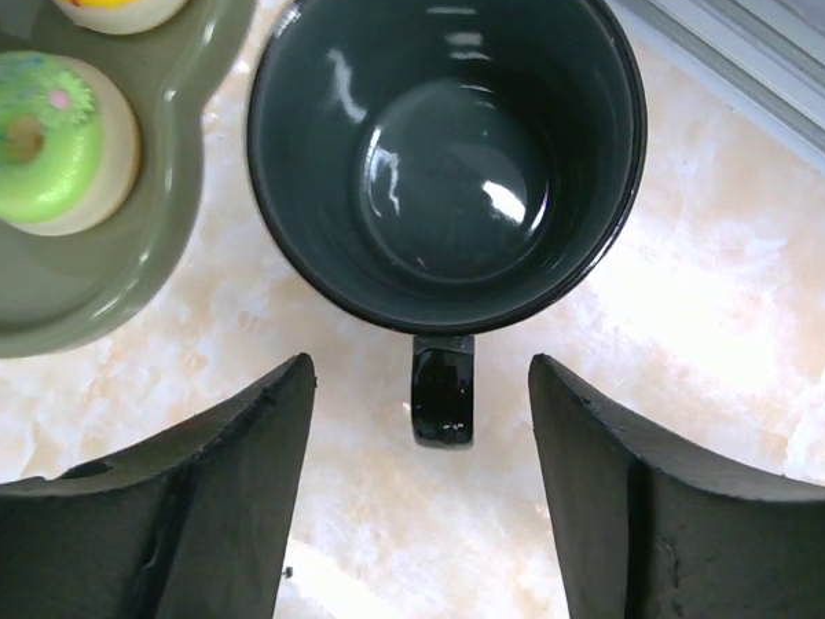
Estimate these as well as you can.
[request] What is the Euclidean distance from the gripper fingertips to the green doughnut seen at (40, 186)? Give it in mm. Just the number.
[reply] 159
